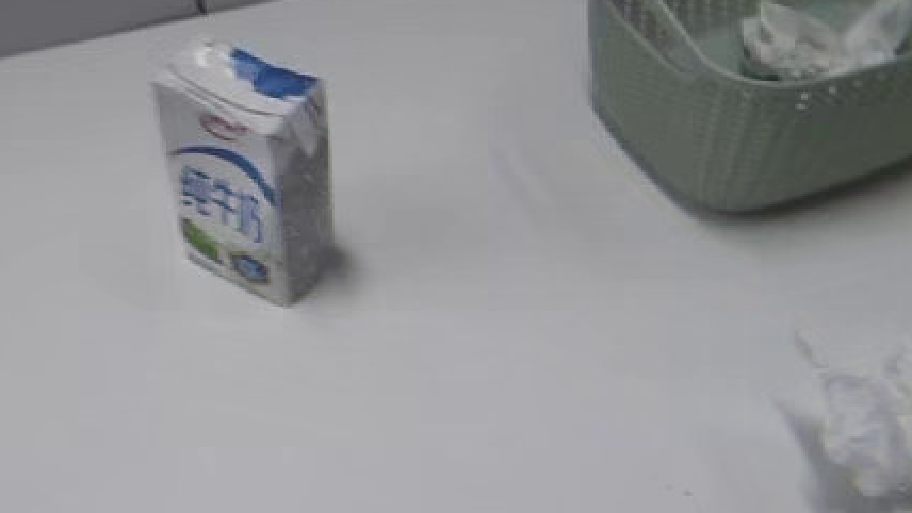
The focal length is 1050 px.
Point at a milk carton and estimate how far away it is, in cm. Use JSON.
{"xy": [246, 124], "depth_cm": 40.5}
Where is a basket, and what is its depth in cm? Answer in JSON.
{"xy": [731, 141], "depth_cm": 45.0}
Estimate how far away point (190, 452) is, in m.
0.431
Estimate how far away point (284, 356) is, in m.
0.458
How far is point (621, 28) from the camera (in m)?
0.477
